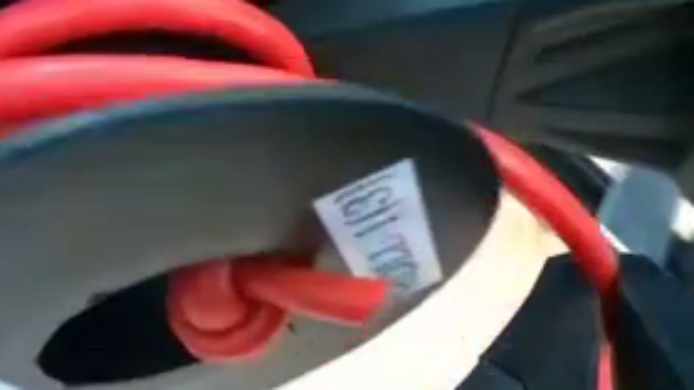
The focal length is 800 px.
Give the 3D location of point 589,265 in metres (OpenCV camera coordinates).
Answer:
(0.029, 0.008, 0.092)

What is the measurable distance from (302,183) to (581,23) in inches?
1.68

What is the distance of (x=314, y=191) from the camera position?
0.084 metres

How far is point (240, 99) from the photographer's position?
70 mm

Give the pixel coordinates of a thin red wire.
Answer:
(85, 53)

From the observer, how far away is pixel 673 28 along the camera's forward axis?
10.4 centimetres

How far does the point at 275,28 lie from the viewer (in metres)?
0.093

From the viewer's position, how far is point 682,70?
0.363ft

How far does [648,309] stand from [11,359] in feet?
0.212

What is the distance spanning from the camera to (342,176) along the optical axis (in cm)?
8.3

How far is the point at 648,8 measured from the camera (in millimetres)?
97

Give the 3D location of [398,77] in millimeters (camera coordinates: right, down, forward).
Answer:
(7, -15, 101)

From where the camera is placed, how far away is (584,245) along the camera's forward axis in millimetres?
94

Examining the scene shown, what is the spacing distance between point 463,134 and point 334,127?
1.5 centimetres
